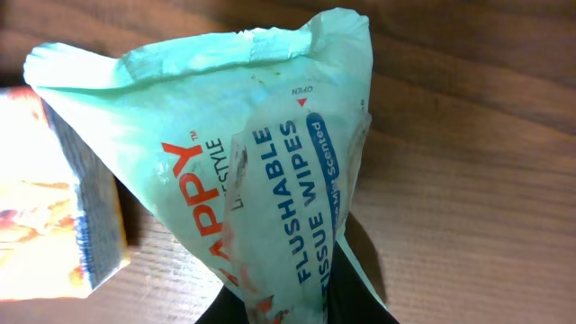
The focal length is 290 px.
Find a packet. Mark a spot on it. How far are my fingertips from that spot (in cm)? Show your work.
Where the fingertips would meet: at (284, 268), depth: about 9.5 cm
Packet: at (63, 242), depth: about 9.8 cm
Forward = object depth - fingertip depth = 9.8 - 9.5 = 0.3 cm
Right of the fingertips: about -7.5 cm
Down from the fingertips: about -0.7 cm
Distance = sqrt(forward^2 + right^2 + down^2) = sqrt(0.3^2 + (-7.5)^2 + (-0.7)^2) = 7.5 cm
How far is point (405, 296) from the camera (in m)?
0.126
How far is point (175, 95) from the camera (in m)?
0.097
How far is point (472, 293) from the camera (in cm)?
12.4
